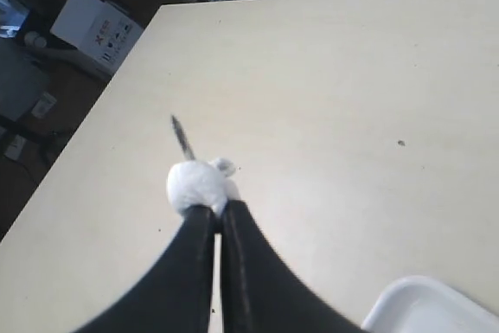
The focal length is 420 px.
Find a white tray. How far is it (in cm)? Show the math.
Location: (419, 310)
Endpoints: (372, 309), (483, 309)
Apparent size = 483 − 372 = 111 px
Physical size ≈ 7.1 cm
Distance = focal length × physical size ÷ apparent size = 420 × 7.1 ÷ 111 = 26.9 cm
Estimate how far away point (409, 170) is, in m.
0.353
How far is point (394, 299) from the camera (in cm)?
30.2
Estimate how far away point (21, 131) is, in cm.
155.3
